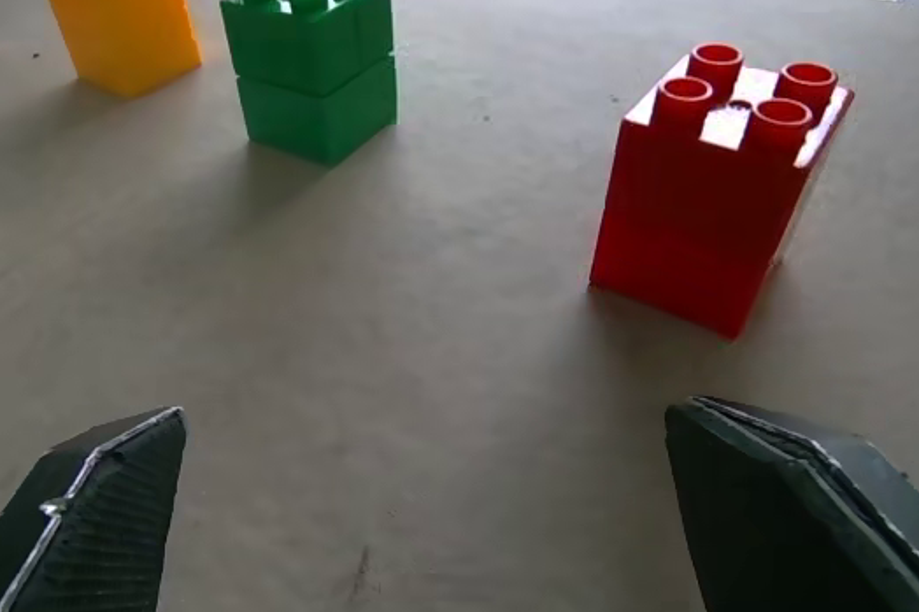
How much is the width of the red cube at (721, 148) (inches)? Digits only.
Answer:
1.4
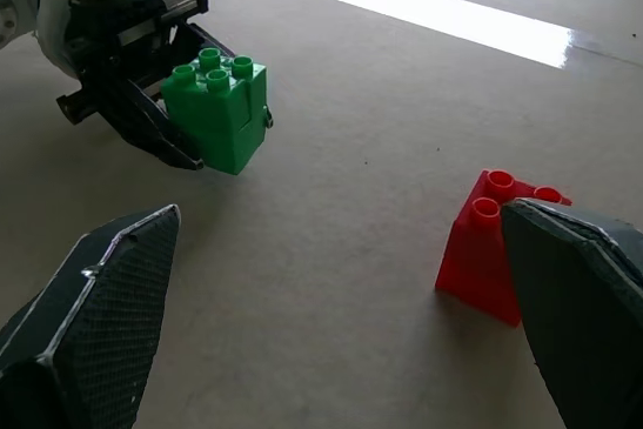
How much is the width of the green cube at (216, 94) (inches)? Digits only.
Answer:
1.7
